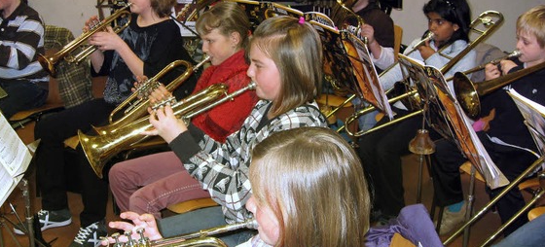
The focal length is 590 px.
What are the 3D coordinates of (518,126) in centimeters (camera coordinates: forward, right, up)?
(273, 113, -2)

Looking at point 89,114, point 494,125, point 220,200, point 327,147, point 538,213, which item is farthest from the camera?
point 89,114

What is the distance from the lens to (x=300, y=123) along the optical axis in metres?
2.00

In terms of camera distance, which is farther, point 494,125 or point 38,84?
point 38,84

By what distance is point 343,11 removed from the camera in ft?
11.8

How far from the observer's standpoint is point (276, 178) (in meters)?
1.32

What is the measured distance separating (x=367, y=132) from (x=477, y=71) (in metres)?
0.63

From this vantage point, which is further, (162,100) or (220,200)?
(162,100)

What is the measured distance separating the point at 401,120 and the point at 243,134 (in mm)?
1173

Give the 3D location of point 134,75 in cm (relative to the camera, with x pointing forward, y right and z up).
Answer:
(322, -75, 26)

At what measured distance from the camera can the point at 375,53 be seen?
343 centimetres

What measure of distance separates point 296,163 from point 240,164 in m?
0.78

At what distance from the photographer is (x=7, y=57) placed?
138 inches

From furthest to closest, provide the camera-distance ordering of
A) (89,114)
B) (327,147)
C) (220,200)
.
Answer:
(89,114) → (220,200) → (327,147)

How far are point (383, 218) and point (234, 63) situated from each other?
1165 millimetres

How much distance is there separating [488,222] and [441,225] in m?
0.32

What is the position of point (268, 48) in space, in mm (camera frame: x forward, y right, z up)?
(2099, -16, 267)

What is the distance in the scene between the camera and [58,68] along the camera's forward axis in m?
3.47

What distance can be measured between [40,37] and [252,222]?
2.65m

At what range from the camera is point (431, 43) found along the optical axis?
3.32 metres

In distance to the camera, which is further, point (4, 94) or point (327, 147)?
point (4, 94)

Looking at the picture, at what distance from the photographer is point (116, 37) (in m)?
3.11

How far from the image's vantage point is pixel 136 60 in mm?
3118
